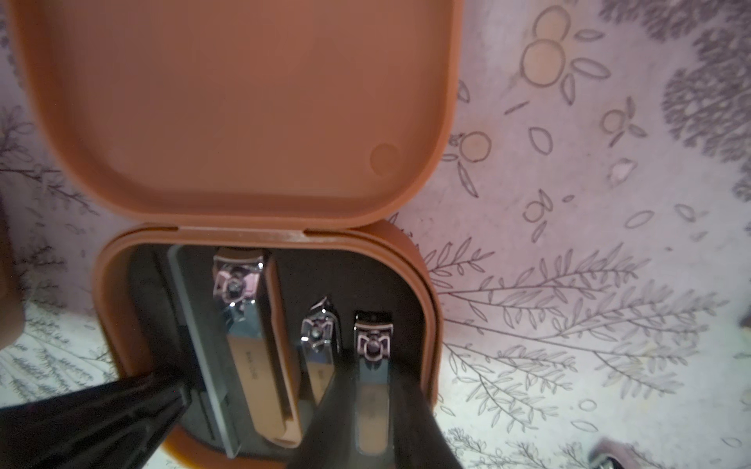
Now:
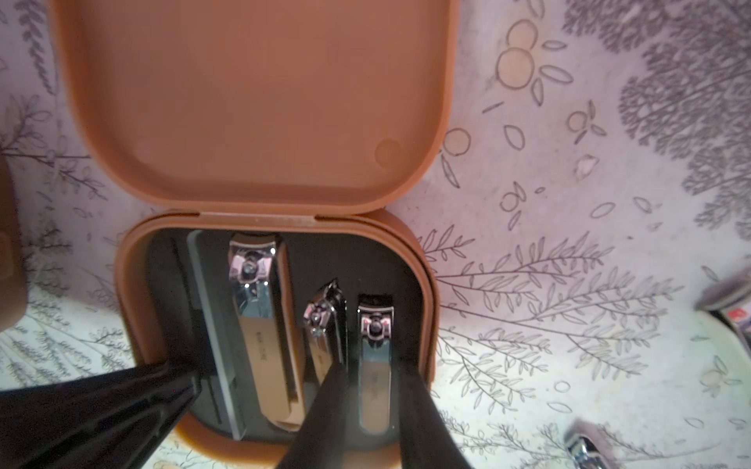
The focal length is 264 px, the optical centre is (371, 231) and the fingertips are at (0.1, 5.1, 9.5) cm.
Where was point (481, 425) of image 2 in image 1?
[499, 443]
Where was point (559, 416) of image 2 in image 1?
[584, 434]
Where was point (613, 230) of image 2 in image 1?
[650, 241]
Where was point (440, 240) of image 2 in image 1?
[456, 253]
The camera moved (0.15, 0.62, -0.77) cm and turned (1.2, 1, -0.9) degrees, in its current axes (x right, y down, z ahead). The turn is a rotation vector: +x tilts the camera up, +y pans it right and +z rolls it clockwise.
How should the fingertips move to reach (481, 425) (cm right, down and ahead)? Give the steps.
Match in image 1: (499, 443)
Lens distortion: small
Corrected for the turn = (499, 443) rotated by (-1.2, -1, 0.9) degrees = (492, 452)
Shift in y = 452 - 425 = 27 px
Pixels from centre = 452 - 231 = 221 px
Depth = (focal length × move down - pixels from centre × move ahead) / shift = (264 × 0.62 - 221 × (-0.77)) / 27 = (163.68 - (-170.17)) / 27 = 333.85 / 27 = 12.4 cm
Right of the camera ≈ 5.2 cm
Down from the camera ≈ 8.5 cm
Offset = (right, down, depth) - fingertips = (5.2, 8.5, 12.4) - (0.1, 5.1, 9.5) = (5.1, 3.4, 2.9) cm
Between the fingers? no
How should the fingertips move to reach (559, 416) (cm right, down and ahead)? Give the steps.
Match in image 1: (584, 434)
Lens distortion: small
Corrected for the turn = (584, 434) rotated by (-1.2, -1, 0.9) degrees = (577, 443)
Shift in y = 443 - 416 = 27 px
Pixels from centre = 443 - 231 = 212 px
Depth = (focal length × move down - pixels from centre × move ahead) / shift = (264 × 0.62 - 212 × (-0.77)) / 27 = (163.68 - (-163.24)) / 27 = 326.92 / 27 = 12.1 cm
Right of the camera ≈ 8.7 cm
Down from the camera ≈ 7.9 cm
Offset = (right, down, depth) - fingertips = (8.7, 7.9, 12.1) - (0.1, 5.1, 9.5) = (8.6, 2.8, 2.6) cm
Between the fingers? no
